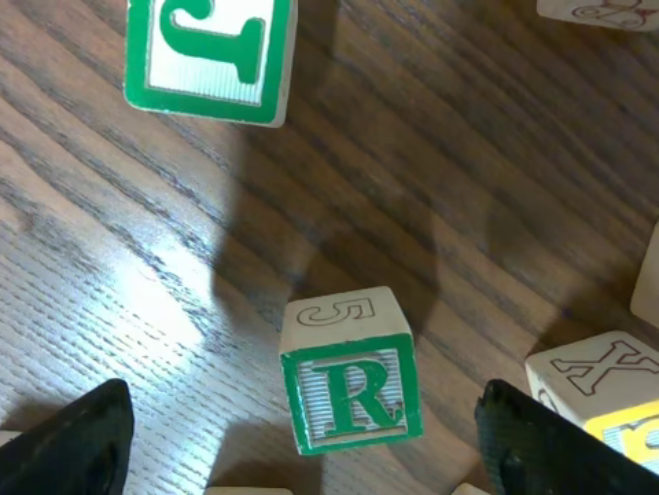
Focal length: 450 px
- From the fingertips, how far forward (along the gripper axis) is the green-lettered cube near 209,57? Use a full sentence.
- Counting only the direction the gripper points, the green-lettered cube near 209,57 is ahead of the jaw tips by 0.8 in.
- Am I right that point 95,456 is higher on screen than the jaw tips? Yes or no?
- No.
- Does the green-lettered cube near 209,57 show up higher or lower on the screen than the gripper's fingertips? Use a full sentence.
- In the picture, the green-lettered cube near 209,57 appears higher than the gripper's fingertips.
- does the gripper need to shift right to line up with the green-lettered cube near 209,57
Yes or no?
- No
